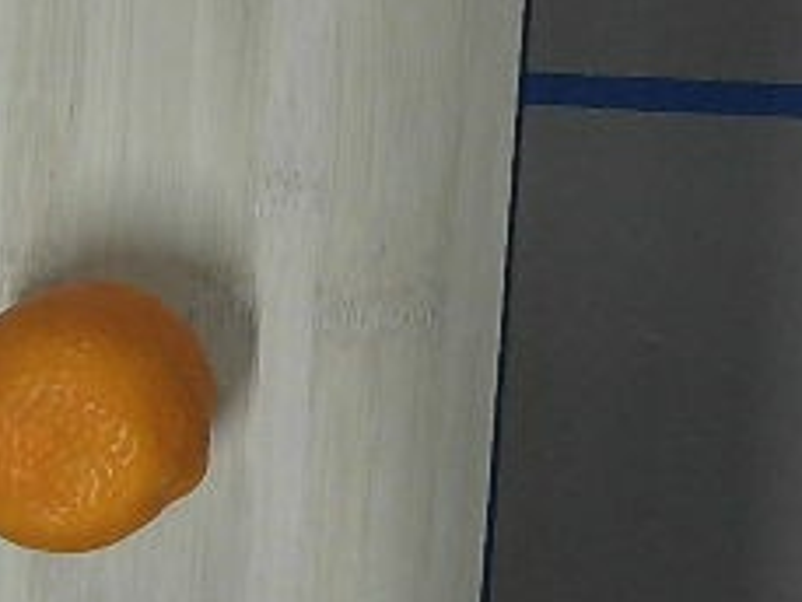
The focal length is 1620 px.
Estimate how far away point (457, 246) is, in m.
0.482
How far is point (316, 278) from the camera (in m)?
0.485
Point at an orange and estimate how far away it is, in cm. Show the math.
Location: (85, 411)
Edges: (82, 281), (82, 551)
Apparent span = 551 - 281 = 270 px
Physical span ≈ 7.3 cm
Depth = focal length * physical span / apparent span = 1620 * 7.3 / 270 = 43.8 cm
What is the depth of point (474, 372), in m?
0.485
